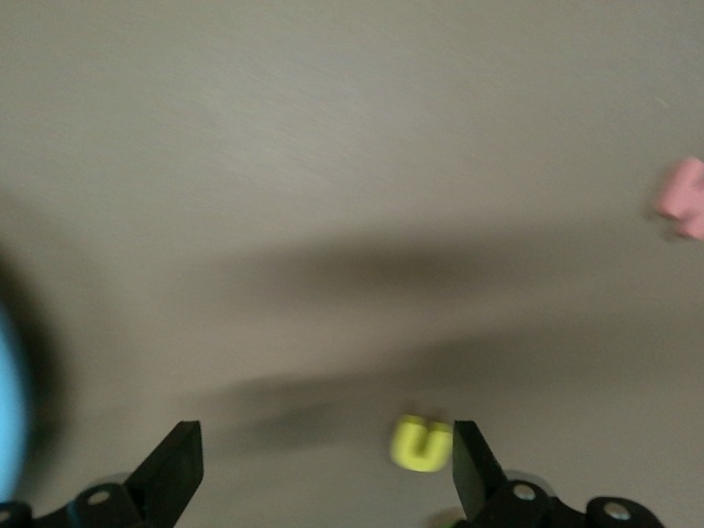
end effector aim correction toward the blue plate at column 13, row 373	left 13.3 cm, up 1.7 cm
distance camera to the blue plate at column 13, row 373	17.7 cm
